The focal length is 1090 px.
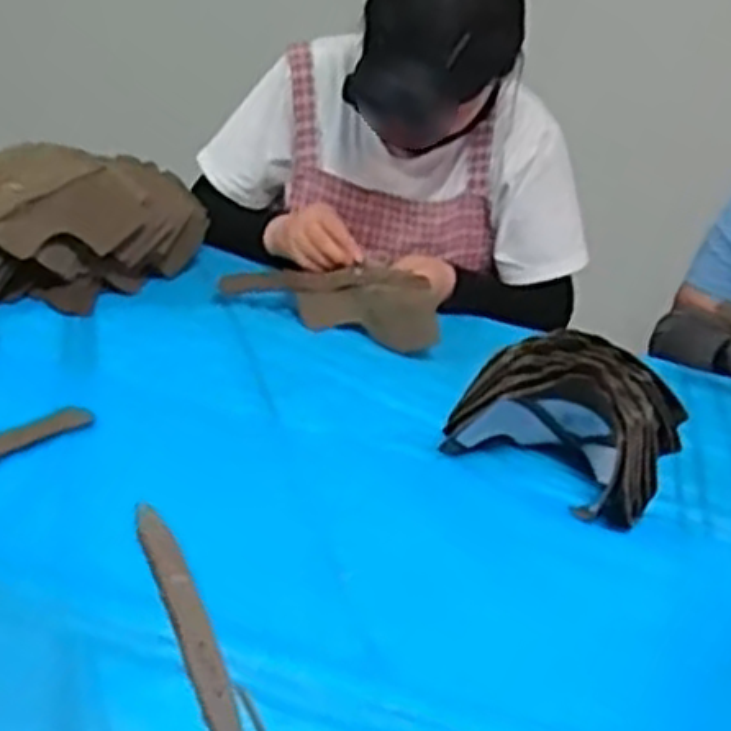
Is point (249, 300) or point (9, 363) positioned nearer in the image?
point (9, 363)

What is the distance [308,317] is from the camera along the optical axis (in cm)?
104.8

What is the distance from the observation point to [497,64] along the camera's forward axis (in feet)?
3.58

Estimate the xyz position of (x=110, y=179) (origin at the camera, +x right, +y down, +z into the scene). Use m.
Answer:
(-0.240, -0.175, 1.021)

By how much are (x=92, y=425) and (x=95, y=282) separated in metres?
0.28

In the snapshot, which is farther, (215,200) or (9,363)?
(215,200)

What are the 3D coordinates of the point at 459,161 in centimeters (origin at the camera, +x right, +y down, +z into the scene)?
(10.7, -23.1, 124.0)

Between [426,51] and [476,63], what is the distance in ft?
0.16

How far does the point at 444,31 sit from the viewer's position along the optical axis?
41.87 inches

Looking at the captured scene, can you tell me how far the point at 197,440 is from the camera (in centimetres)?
77.8

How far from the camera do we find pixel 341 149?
1.25 m

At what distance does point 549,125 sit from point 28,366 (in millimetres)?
657

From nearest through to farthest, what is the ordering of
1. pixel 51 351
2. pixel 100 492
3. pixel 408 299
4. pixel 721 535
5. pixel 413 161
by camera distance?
pixel 100 492 → pixel 721 535 → pixel 51 351 → pixel 408 299 → pixel 413 161

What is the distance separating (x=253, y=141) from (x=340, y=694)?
86.7cm

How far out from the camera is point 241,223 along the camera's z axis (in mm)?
1319

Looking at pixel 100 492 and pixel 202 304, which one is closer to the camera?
pixel 100 492

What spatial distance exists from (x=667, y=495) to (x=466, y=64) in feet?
1.56

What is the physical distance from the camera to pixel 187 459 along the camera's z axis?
0.75m

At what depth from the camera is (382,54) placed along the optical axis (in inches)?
42.48

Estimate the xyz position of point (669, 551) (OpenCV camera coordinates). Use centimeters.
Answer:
(21.1, 12.9, 75.7)

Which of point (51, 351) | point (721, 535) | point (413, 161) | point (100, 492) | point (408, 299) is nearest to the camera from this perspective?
point (100, 492)

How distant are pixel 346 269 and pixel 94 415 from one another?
1.229ft

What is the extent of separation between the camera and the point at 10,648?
0.54 meters
